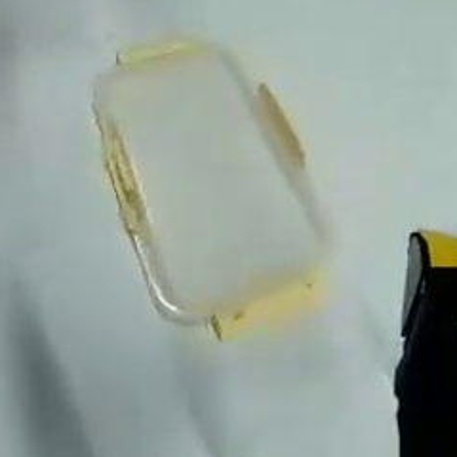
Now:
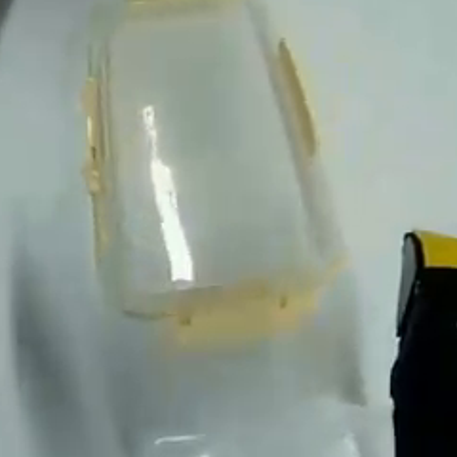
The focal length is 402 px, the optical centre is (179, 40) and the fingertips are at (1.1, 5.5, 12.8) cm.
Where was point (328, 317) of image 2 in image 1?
[335, 298]
